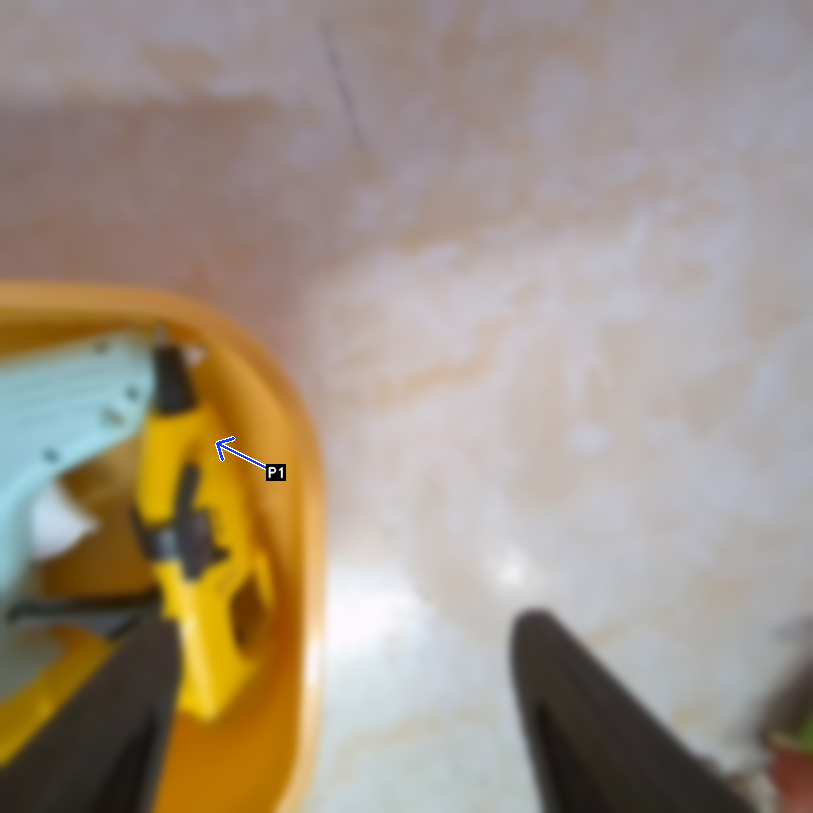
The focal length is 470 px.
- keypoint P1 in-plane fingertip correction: left by 42 mm, up by 0 mm
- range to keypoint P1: 160 mm
